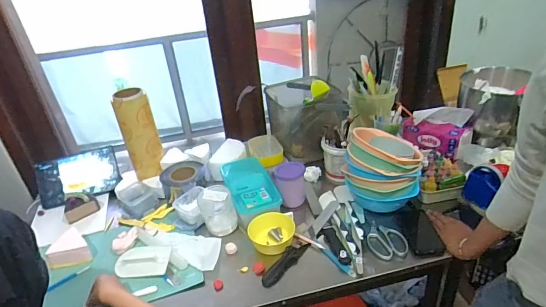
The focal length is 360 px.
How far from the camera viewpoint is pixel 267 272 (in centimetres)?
83.7

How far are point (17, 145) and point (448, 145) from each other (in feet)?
4.539

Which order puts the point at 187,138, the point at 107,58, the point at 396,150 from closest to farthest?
the point at 396,150
the point at 107,58
the point at 187,138

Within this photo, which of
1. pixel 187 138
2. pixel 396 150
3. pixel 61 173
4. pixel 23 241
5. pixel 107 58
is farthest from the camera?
pixel 187 138

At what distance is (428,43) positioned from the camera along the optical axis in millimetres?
1384

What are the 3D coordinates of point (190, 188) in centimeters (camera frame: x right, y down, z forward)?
(-23.6, 9.9, 103.9)

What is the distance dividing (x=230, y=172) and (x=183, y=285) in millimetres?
361

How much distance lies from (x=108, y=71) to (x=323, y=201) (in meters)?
2.074

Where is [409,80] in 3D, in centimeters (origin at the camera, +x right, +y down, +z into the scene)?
(55.1, -29.3, 146.8)

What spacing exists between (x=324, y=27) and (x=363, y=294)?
189.5 centimetres

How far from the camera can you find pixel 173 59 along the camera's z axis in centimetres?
253.1

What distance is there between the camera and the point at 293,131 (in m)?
1.157

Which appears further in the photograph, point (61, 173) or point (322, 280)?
point (61, 173)

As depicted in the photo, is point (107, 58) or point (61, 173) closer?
point (61, 173)

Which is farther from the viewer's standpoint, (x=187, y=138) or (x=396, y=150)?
(x=187, y=138)

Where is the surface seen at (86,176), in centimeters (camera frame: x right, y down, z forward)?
(-59.4, 7.3, 115.0)

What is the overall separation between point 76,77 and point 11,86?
4.672 feet

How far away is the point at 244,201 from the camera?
0.966 meters

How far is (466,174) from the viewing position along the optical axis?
3.191ft

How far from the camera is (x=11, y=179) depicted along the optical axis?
1.198 metres

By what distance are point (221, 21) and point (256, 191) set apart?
1.987 feet

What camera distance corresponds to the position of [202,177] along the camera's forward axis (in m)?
1.075

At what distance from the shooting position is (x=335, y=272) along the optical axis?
0.820 m
